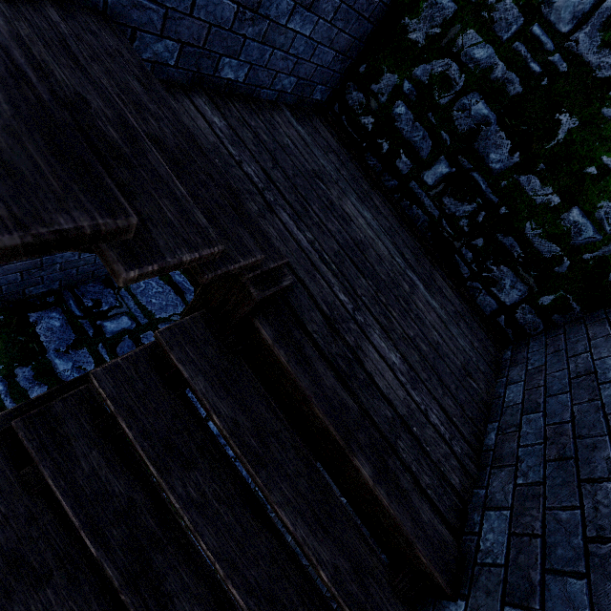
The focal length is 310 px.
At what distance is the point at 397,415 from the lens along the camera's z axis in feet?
7.13

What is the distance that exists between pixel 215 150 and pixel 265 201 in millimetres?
558

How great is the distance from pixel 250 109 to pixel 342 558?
12.2 feet

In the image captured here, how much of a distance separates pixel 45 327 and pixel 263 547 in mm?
3767

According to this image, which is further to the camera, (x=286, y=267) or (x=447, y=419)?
(x=447, y=419)

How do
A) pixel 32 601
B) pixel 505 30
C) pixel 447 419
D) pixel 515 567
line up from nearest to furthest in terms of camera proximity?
1. pixel 32 601
2. pixel 515 567
3. pixel 447 419
4. pixel 505 30

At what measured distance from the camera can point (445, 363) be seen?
114 inches

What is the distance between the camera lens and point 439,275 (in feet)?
12.5

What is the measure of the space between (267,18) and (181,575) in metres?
3.96

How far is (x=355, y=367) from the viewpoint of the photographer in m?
2.16

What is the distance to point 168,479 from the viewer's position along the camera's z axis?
1535mm

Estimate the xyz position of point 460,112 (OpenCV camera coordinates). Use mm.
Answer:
(1702, -2121, 3352)

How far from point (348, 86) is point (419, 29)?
931 mm

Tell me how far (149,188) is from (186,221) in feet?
0.49

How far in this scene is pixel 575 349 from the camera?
294cm

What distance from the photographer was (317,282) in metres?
2.37

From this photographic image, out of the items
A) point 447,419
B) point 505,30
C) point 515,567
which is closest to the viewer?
point 515,567

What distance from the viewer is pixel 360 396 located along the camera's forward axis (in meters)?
2.05

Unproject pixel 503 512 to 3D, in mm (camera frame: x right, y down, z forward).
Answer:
(1268, 1323, 1955)

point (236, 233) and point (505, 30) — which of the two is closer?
point (236, 233)

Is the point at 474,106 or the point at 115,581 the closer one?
the point at 115,581

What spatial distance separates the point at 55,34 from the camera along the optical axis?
3.45 ft

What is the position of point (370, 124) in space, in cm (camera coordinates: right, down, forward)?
(84, -233, 393)
